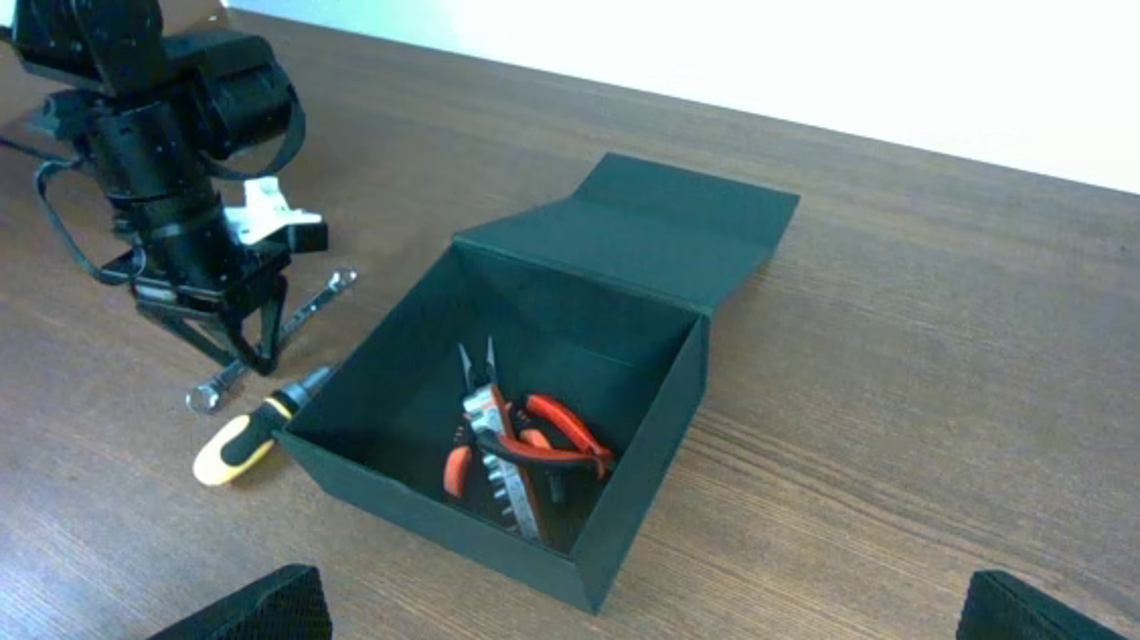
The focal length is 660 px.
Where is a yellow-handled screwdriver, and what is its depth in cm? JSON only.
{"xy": [239, 444], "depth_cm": 43.8}
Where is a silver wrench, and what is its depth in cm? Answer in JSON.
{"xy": [205, 397], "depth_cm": 49.7}
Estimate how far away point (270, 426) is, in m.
0.452
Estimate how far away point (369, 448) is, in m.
0.458
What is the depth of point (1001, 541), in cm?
40.1
